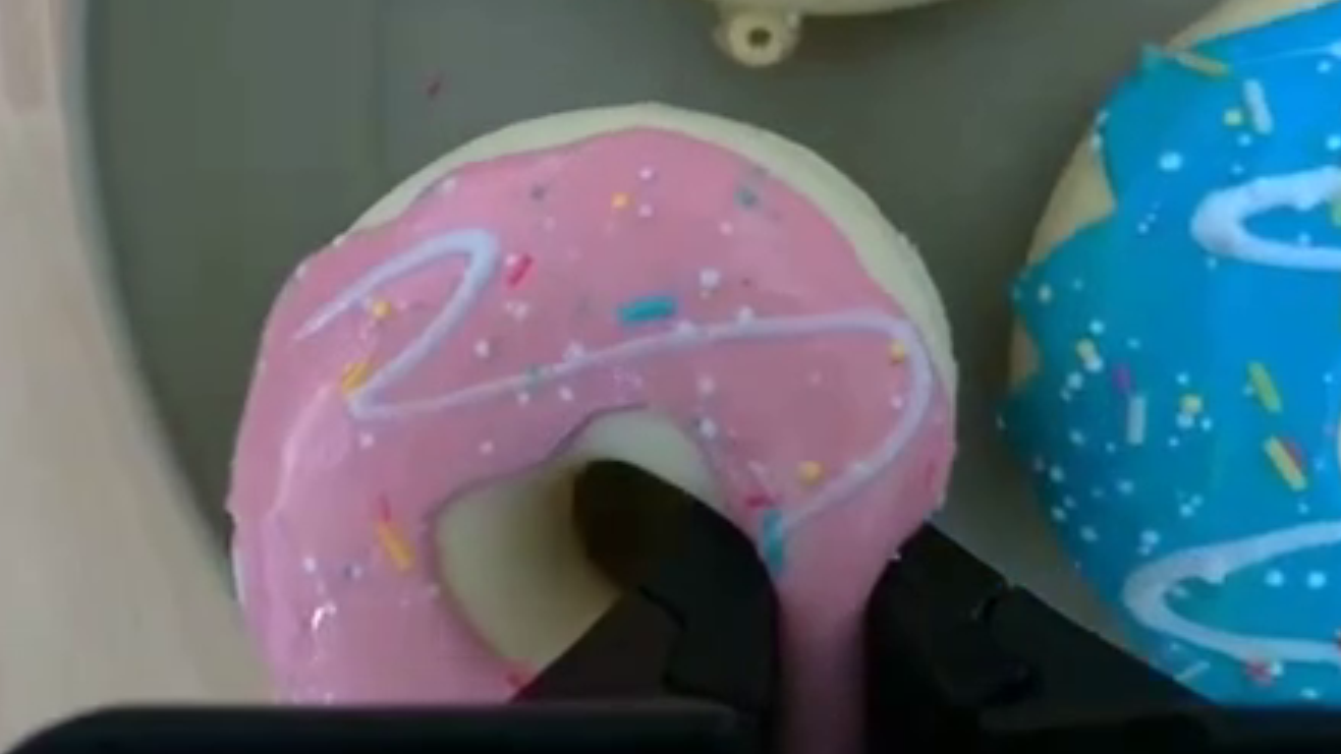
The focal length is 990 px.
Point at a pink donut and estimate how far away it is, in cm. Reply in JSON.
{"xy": [627, 267], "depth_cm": 8.3}
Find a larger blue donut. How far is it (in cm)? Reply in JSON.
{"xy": [1299, 599], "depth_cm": 8.8}
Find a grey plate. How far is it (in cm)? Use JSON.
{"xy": [349, 10], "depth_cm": 12.2}
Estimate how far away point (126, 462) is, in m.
0.14
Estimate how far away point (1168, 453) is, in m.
0.09
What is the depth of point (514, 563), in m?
0.10
